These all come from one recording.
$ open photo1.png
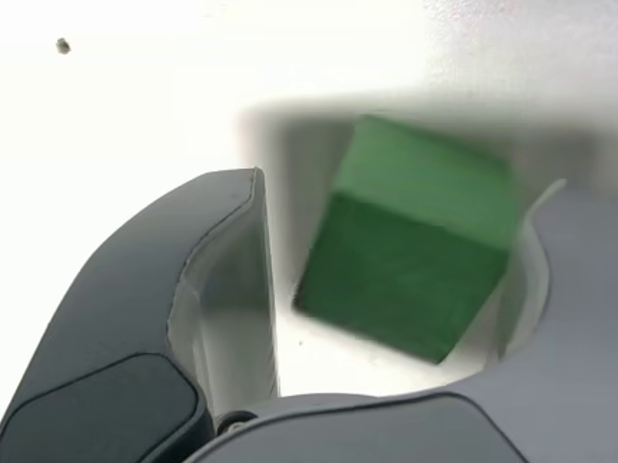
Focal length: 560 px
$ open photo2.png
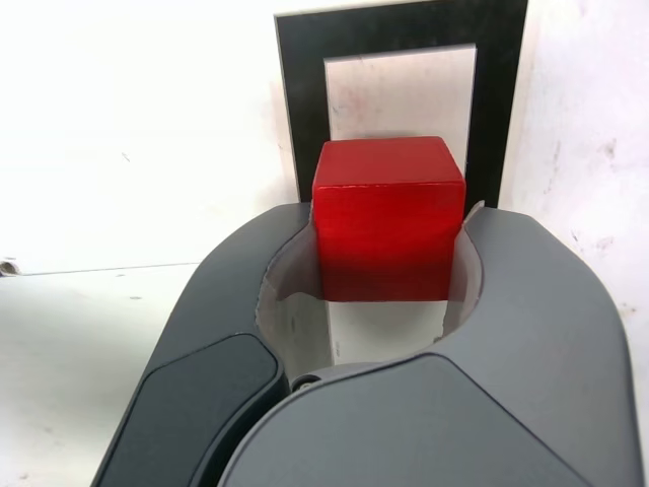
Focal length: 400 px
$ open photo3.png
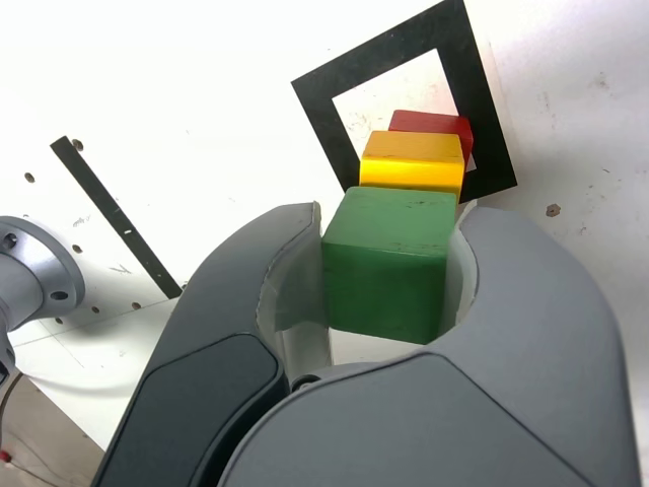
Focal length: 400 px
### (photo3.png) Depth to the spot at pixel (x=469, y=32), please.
19.6 cm, roughly.

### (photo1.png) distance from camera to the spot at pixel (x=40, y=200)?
It's about 20.1 cm away.

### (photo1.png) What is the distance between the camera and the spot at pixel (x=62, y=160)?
About 18.7 cm from the camera.

